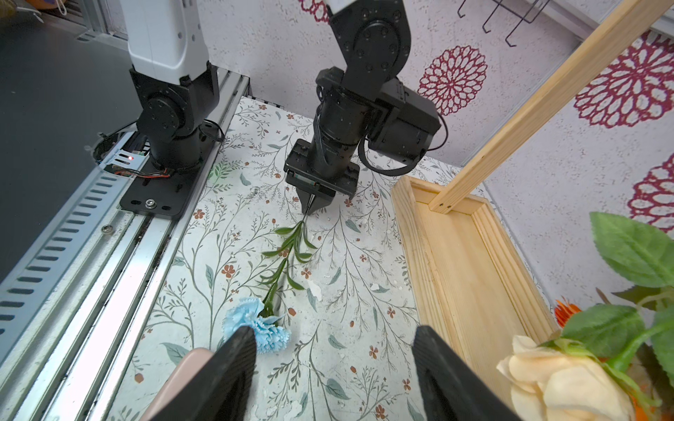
In its own frame, the gripper should go toward the rose by 15.7 centimeters right and 8.8 centimeters down.
The lateral move that lines the hand up with the blue bloom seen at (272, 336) is 6.6 centimeters left.
The blue bloom lies at roughly 24.7 centimeters from the camera.
Along the gripper's pointing direction, the rose lies ahead of the fingertips by 3.1 centimeters.
